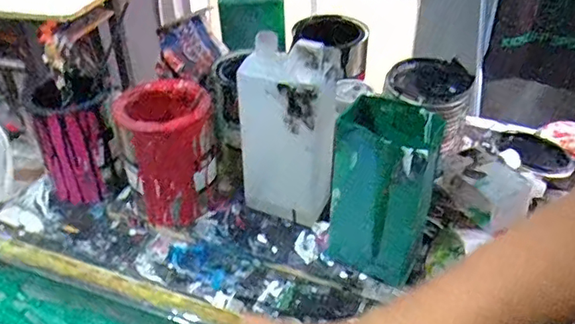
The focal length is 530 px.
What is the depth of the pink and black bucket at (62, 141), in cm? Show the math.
Opposite edges: (52, 78), (61, 200)
Actual span ≈ 15.9 cm
Span in pixels = √((61 − 52)² + (200 − 78)²) = 122 px
Depth = focal length × actual span ÷ span in pixels = 530 × 15.9 ÷ 122 = 69.1 cm
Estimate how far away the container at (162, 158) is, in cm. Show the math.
Opposite edges: (142, 83), (190, 224)
Actual span ≈ 18.1 cm
Span in pixels = √((190 − 142)² + (224 − 83)²) = 149 px
Depth = focal length × actual span ÷ span in pixels = 530 × 18.1 ÷ 149 = 64.4 cm
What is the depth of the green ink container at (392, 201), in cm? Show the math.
Opposite edges: (392, 99), (360, 273)
Actual span ≈ 18.1 cm
Span in pixels = √((392 − 360)² + (273 − 99)²) = 177 px
Depth = focal length × actual span ÷ span in pixels = 530 × 18.1 ÷ 177 = 54.2 cm
